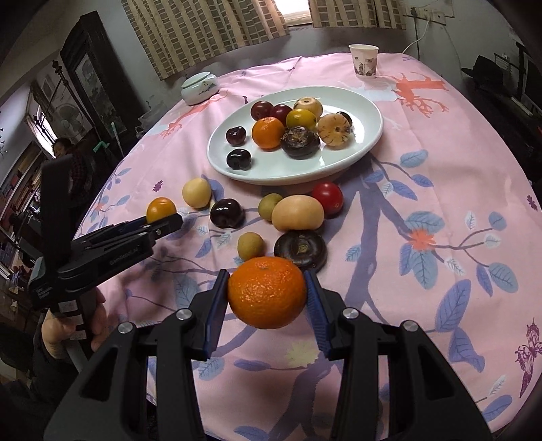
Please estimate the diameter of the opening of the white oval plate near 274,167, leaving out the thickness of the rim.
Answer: ~24.4 cm
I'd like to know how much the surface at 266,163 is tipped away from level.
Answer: ~1 degree
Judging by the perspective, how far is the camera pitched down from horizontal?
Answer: ~51 degrees
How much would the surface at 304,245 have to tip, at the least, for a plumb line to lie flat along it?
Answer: ~82 degrees
